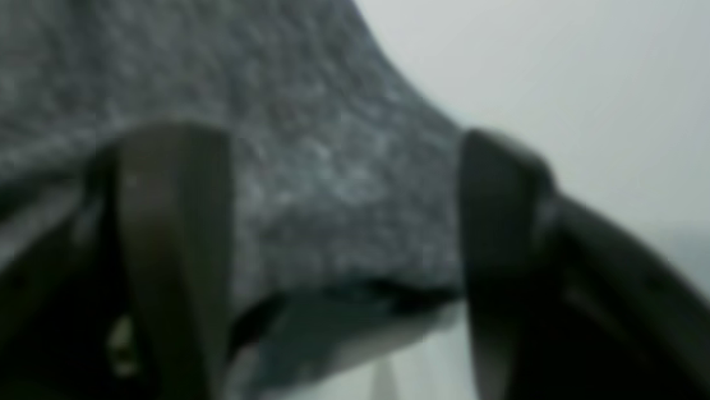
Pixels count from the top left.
Depth comparison of the spot at pixel (543, 230) and the spot at pixel (285, 338): the farther is the spot at pixel (285, 338).
Comparing how far the spot at pixel (142, 27) and the spot at pixel (622, 138) are from the camera, the farther is the spot at pixel (622, 138).
The camera depth at the spot at pixel (194, 5) is fifteen centimetres.
In the depth comparison of the spot at pixel (503, 23) and the spot at pixel (233, 87), the closer one is the spot at pixel (233, 87).
The straight-line distance between the spot at pixel (503, 23) and the spot at pixel (285, 338) is nine centimetres.
From the spot at pixel (622, 138) to the spot at pixel (194, 5) it is eleven centimetres.
